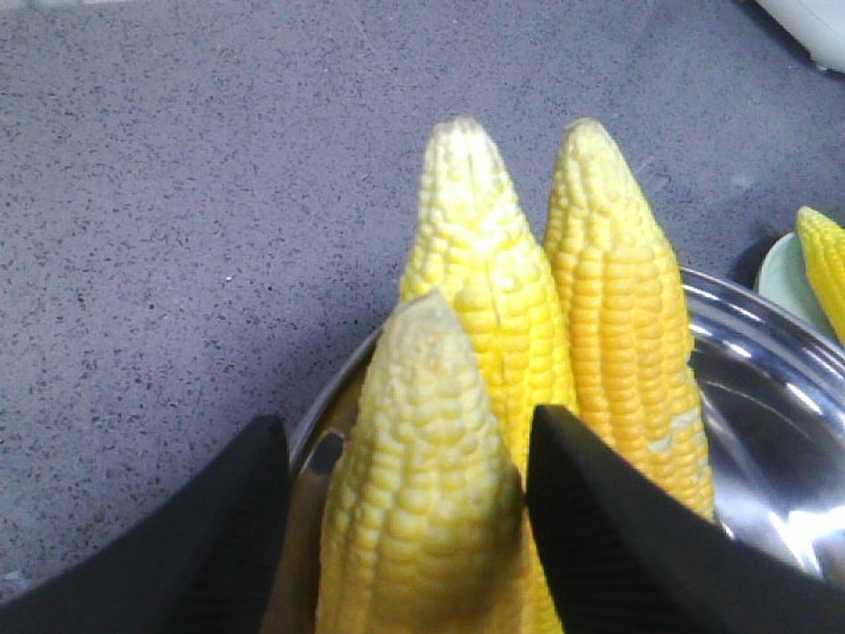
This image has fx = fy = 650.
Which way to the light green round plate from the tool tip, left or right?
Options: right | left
right
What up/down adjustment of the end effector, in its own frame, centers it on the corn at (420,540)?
down 1.5 centimeters
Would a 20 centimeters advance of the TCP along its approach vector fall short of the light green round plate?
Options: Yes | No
Yes
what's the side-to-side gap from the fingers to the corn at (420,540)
right 0.2 centimeters
